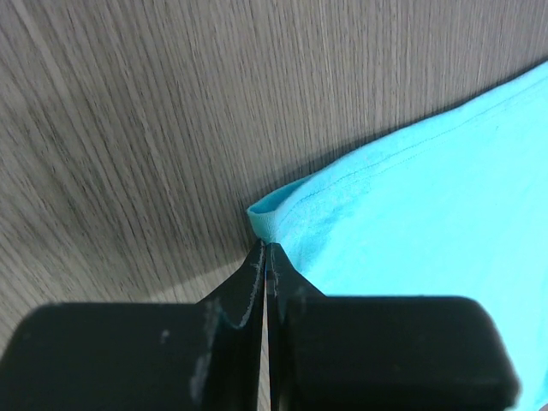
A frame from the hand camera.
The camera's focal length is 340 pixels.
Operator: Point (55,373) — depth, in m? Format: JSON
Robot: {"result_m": 0.029}
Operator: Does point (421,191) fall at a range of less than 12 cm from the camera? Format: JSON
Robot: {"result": false}
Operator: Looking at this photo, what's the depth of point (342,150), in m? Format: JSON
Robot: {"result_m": 0.156}
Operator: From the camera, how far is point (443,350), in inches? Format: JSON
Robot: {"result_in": 1.2}
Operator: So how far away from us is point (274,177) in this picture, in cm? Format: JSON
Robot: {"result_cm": 14.3}
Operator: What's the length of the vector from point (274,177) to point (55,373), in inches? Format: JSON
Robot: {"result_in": 4.7}
